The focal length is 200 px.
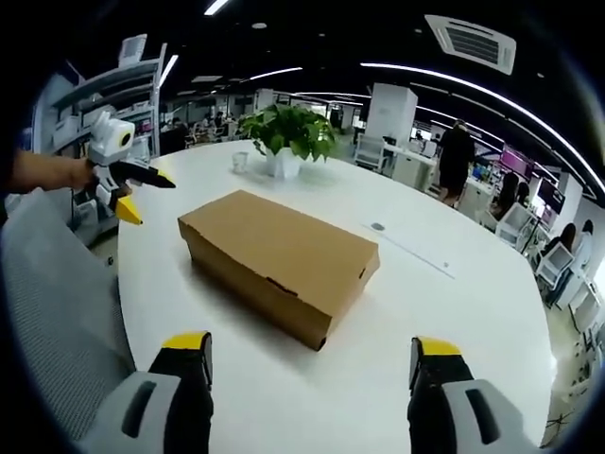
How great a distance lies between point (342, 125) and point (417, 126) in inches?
99.37

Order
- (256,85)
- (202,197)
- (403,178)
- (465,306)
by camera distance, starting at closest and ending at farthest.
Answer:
1. (465,306)
2. (202,197)
3. (403,178)
4. (256,85)

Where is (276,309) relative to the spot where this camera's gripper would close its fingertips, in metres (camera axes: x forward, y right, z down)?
(0.104, -0.053, 0.026)

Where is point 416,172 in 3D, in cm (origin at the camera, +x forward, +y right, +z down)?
(264.2, 163.5, -108.9)

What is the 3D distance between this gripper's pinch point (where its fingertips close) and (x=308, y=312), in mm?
70

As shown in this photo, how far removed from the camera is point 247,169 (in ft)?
2.701

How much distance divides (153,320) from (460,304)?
562 mm

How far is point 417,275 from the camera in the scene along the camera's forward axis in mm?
377

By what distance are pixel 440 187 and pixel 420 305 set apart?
2697mm

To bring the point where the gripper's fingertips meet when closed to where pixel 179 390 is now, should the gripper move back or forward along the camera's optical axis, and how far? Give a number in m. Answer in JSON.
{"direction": "back", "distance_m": 0.080}

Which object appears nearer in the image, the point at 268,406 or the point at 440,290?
the point at 268,406

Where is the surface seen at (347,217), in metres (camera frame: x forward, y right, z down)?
(0.551, 0.103, -0.073)

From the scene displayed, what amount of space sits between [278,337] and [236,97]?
7.429 metres

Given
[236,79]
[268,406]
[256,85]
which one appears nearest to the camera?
[268,406]

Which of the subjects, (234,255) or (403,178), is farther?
(403,178)

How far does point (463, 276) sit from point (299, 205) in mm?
494

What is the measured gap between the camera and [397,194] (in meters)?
0.797

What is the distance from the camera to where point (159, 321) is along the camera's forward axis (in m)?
0.221

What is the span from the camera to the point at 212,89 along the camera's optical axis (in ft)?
14.623

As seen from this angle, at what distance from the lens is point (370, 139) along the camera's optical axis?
291.0 cm

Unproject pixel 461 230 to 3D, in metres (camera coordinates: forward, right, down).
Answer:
(0.619, 0.592, -0.050)

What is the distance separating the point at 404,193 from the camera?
2.720ft

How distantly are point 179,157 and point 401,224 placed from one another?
1.392 m

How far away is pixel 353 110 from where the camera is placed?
16.858ft

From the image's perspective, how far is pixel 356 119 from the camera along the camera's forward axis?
5210mm

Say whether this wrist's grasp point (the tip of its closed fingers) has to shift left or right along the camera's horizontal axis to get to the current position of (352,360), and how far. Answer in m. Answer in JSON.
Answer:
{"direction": "right", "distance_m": 0.043}

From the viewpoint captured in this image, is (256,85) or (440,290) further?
(256,85)
